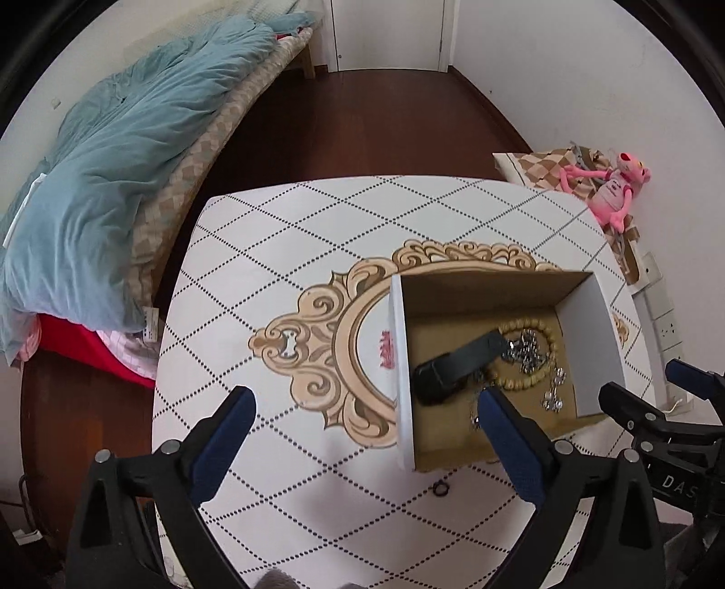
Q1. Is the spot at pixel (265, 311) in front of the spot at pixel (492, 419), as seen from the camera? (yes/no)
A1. no

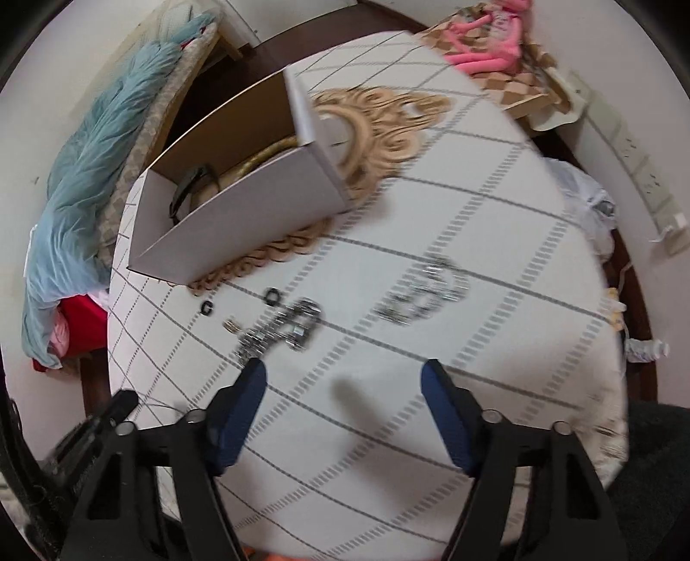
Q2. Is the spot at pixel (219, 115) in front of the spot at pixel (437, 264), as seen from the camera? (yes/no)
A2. no

